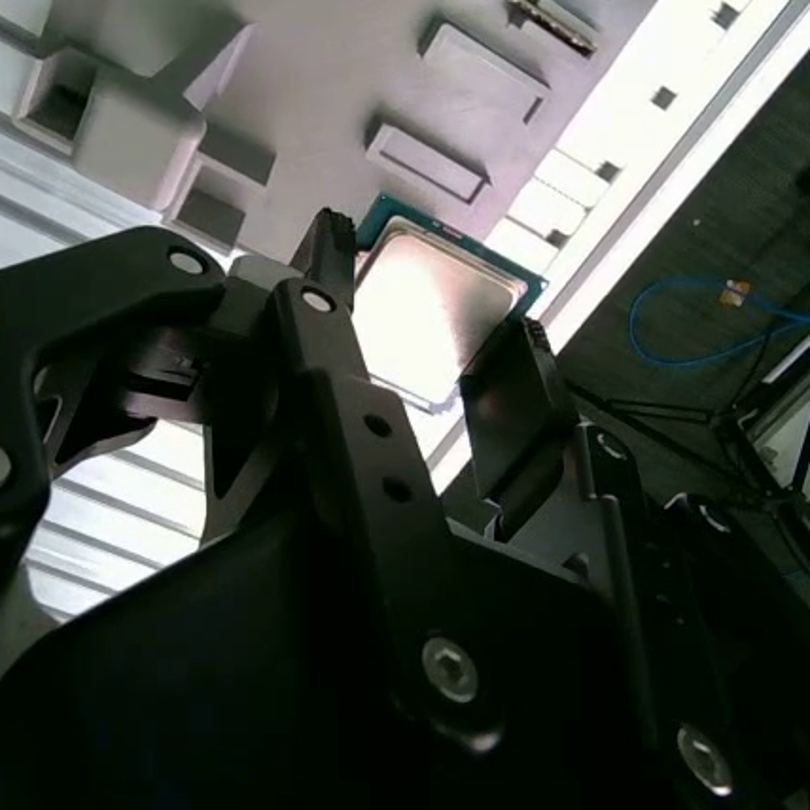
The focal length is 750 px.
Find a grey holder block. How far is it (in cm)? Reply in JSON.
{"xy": [451, 52], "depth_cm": 31.0}
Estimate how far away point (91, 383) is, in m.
0.103
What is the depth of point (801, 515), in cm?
113.0
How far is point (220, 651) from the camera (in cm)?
6.4
